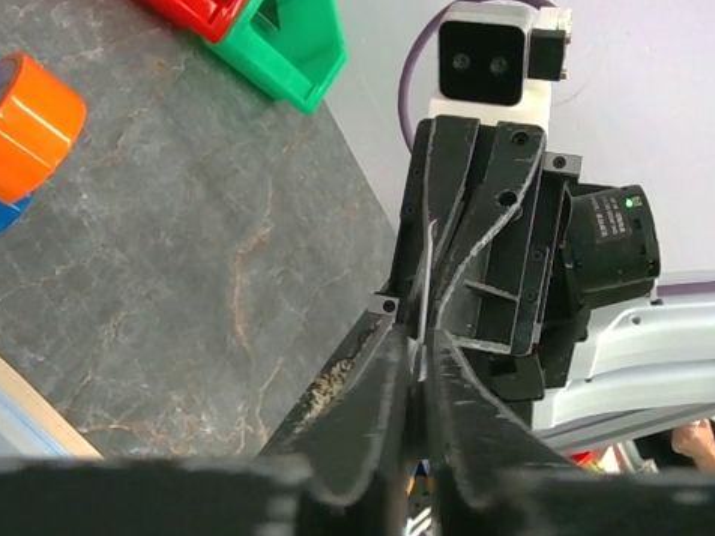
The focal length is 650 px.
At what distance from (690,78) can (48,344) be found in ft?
2.069

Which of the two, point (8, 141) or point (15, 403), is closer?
point (8, 141)

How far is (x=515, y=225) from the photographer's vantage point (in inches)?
11.00

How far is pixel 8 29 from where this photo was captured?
39.4cm

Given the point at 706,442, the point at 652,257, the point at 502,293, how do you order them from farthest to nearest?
the point at 706,442 > the point at 652,257 > the point at 502,293

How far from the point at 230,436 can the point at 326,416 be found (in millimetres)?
344

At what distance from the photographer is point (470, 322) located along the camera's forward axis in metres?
0.269

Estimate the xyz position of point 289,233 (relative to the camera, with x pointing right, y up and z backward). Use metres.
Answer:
(-0.057, 0.030, -0.567)

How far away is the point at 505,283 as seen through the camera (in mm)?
277

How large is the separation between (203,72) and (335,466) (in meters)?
0.521

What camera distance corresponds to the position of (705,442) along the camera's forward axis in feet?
4.514

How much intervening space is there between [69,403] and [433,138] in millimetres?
220

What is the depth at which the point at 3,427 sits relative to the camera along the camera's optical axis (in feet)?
0.970

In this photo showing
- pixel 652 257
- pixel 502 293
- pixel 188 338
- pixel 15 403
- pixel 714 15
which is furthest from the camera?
pixel 714 15

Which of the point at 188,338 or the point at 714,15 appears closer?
the point at 188,338

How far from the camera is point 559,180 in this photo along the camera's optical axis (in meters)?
0.295

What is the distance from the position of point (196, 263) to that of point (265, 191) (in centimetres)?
12.7

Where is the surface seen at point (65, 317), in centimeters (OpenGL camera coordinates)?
(-15.0, -2.6, -35.3)

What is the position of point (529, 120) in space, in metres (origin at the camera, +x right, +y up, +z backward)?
(0.084, 0.071, -0.309)

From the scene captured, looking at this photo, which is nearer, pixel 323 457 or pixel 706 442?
pixel 323 457

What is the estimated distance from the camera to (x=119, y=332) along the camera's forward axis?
379 mm

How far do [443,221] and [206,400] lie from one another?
22.5 centimetres

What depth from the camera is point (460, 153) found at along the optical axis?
281mm
